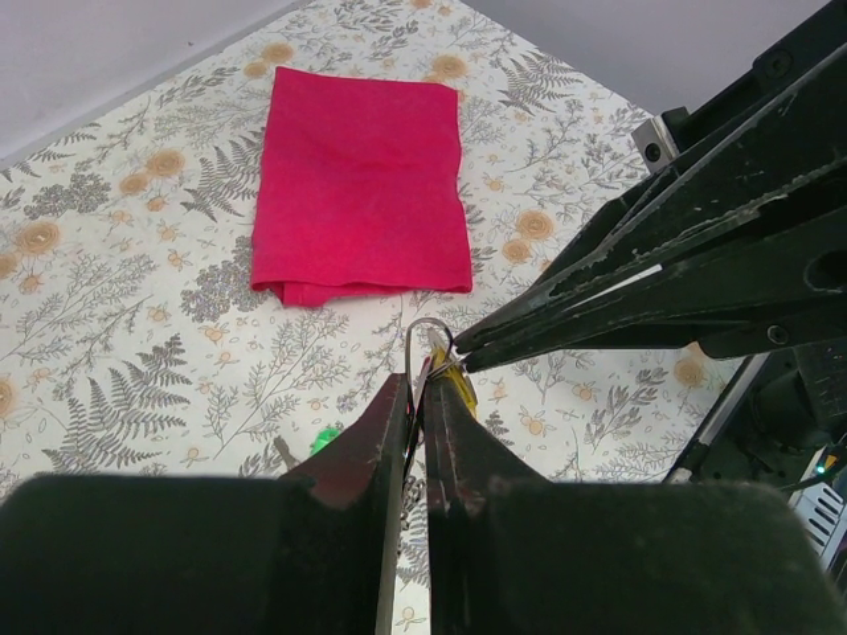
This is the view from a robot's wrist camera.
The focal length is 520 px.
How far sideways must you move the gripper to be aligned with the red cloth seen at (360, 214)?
left: 0.061 metres
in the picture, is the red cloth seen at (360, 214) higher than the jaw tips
yes
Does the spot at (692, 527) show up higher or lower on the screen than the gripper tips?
lower
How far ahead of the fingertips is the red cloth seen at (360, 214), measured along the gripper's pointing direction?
about 0.333 metres
